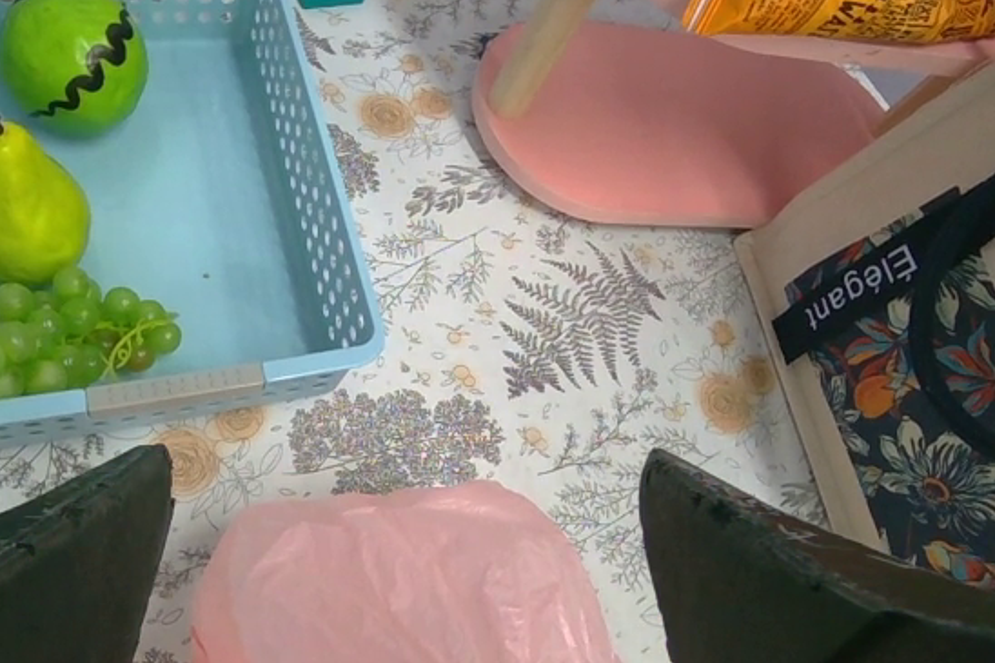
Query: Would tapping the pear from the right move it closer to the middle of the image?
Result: no
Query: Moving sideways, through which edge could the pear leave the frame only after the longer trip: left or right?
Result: right
